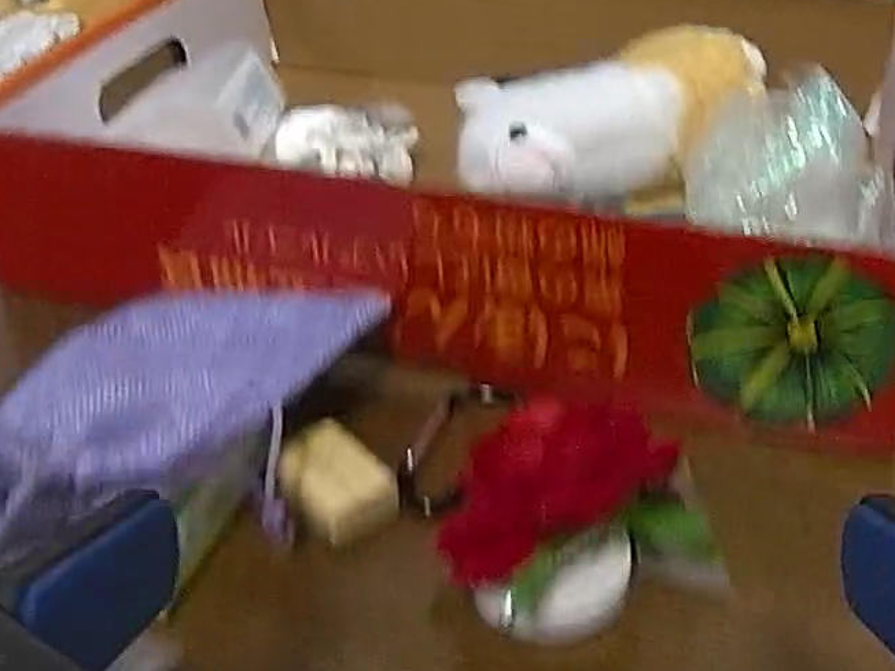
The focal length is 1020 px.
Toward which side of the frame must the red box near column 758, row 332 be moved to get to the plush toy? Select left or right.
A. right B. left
B
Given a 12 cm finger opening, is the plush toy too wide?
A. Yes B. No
B
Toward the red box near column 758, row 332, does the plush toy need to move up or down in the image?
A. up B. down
B
